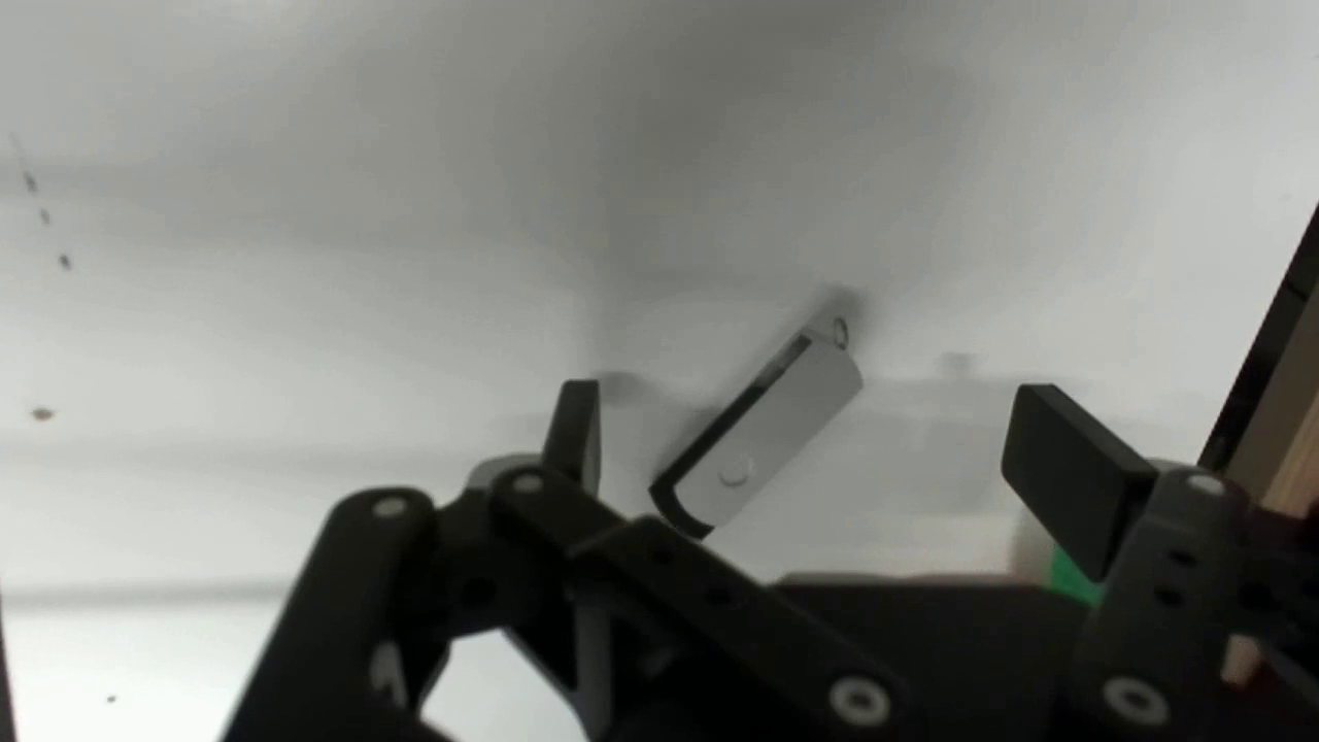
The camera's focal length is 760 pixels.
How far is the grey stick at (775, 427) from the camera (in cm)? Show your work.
Actual span ≈ 2.0 cm
Edge pixels: (740, 393), (800, 451)
Apparent span = √((800 - 740)² + (451 - 393)²) = 83 px
Distance from the camera = focal length · actual span / apparent span = 760 · 2.0 / 83 = 18.3 cm
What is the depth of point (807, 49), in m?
0.146
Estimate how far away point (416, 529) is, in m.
0.102
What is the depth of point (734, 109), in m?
0.147
